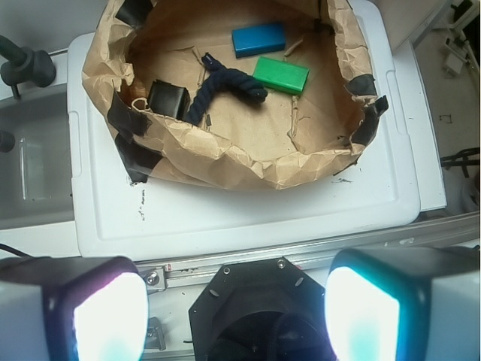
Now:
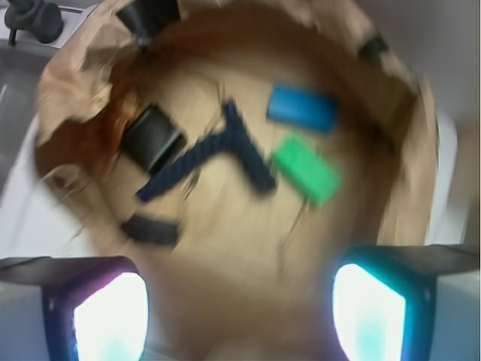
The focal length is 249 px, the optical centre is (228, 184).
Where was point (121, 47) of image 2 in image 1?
[127, 36]
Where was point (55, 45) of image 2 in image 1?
[56, 83]
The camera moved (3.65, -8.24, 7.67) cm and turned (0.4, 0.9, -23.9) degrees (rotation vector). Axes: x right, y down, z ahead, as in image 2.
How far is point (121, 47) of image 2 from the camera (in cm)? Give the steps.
In image 1: (127, 36)
Lens distortion: too large to triangulate
Depth ≈ 16.7 cm
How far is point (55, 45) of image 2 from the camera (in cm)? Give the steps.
In image 1: (56, 83)
Lens distortion: too large to triangulate
Depth ≈ 32.8 cm
